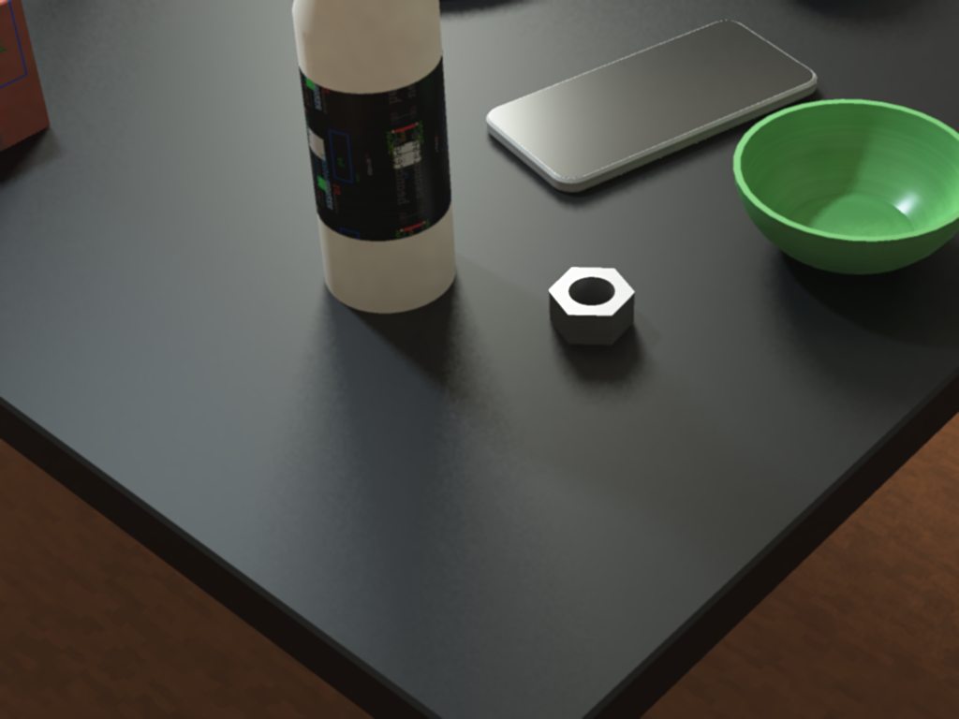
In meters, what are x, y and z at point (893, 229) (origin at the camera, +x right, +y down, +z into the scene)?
(0.190, -0.059, 0.838)

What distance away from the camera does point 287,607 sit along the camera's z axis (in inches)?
27.02

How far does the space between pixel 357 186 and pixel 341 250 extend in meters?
0.04

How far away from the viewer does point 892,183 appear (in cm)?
85.6

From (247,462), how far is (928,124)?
1.147ft

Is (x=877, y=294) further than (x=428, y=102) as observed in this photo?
Yes

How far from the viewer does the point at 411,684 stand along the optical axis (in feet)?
2.15

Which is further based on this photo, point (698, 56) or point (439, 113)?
point (698, 56)

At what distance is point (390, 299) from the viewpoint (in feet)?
2.66

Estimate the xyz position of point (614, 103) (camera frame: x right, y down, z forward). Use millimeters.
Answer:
(68, -129, 920)

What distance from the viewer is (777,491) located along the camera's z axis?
721mm

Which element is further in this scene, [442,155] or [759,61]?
[759,61]

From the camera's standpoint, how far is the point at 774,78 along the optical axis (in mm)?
931

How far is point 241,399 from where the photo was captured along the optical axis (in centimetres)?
77.5

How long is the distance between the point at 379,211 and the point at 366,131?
1.60 inches

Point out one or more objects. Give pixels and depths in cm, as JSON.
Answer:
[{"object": "bowl", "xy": [851, 183], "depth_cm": 86.2}, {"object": "nut", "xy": [591, 306], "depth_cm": 78.5}]

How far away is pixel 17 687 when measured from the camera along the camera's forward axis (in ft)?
5.57

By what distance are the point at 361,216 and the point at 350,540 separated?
0.489 ft
